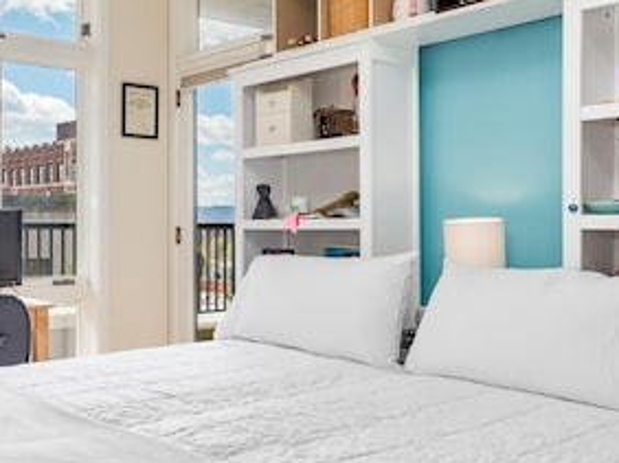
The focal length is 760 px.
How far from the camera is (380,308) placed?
108 inches

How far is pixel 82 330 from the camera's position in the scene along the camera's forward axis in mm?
4350

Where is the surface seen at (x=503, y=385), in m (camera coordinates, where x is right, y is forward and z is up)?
(0.54, 2.36, -0.44)

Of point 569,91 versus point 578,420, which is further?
point 569,91

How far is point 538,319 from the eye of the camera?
237 cm

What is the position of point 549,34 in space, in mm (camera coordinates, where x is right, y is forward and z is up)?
(876, 3071, 748)

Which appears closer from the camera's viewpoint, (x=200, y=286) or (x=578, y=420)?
(x=578, y=420)

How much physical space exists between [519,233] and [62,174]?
8.24 ft

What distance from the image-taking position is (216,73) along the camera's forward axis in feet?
14.5

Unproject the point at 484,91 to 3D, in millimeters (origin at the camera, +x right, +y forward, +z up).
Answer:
(686, 3287, 578)

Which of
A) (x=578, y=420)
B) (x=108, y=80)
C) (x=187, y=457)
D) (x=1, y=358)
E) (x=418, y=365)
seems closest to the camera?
(x=187, y=457)

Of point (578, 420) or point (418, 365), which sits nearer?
point (578, 420)

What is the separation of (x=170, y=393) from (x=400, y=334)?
95 centimetres

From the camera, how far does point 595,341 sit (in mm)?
2235

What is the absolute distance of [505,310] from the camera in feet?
8.07

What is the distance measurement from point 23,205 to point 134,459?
2.93 metres

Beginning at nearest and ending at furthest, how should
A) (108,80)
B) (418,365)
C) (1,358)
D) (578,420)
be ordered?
1. (578,420)
2. (418,365)
3. (1,358)
4. (108,80)

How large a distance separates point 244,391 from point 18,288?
85.8 inches

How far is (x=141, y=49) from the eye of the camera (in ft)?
14.7

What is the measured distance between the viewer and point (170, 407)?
6.63ft

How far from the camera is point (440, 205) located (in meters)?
3.44

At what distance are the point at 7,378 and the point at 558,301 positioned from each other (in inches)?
65.4

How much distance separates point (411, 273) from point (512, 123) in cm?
79
